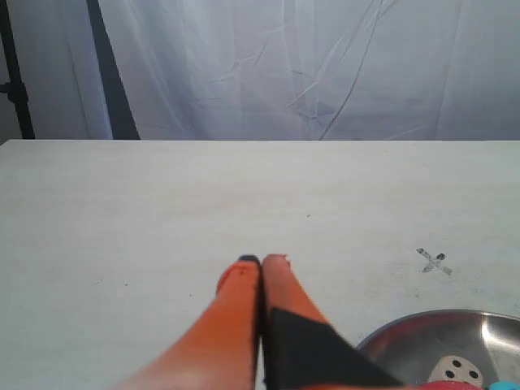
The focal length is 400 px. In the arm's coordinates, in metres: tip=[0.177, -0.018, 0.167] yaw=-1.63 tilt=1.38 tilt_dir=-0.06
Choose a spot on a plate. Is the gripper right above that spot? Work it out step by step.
Plate: at (405, 329)
Going straight down, the gripper lands: below the image
Error right in the image ~ 0.120 m
Error up in the image ~ 0.129 m
Image right, in the arm's axes = (cos(yaw), sin(yaw)) = (cos(-1.63), sin(-1.63)) = (-0.059, -0.998)
Image up, in the arm's axes = (-sin(yaw), cos(yaw)) = (0.998, -0.059)
Move = error right * image right + error up * image up = 0.120 * (-0.059, -0.998) + 0.129 * (0.998, -0.059) = (0.122, -0.127) m
Target = tip + move = (0.177, -0.018) + (0.122, -0.127) = (0.299, -0.145) m
Length of the move = sqrt(0.122**2 + (-0.127)**2) = 0.176 m
Lined up (within 0.02 m)? 0.176 >= 0.02, so no
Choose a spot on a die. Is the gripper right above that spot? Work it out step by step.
Die: at (457, 370)
Going straight down, the gripper lands: below the image
Error right in the image ~ 0.134 m
Error up in the image ~ 0.079 m
Image right, in the arm's axes = (cos(yaw), sin(yaw)) = (cos(-1.63), sin(-1.63)) = (-0.059, -0.998)
Image up, in the arm's axes = (-sin(yaw), cos(yaw)) = (0.998, -0.059)
Move = error right * image right + error up * image up = 0.134 * (-0.059, -0.998) + 0.079 * (0.998, -0.059) = (0.071, -0.138) m
Target = tip + move = (0.177, -0.018) + (0.071, -0.138) = (0.248, -0.156) m
Length of the move = sqrt(0.071**2 + (-0.138)**2) = 0.155 m
Lined up (within 0.02 m)? 0.155 >= 0.02, so no
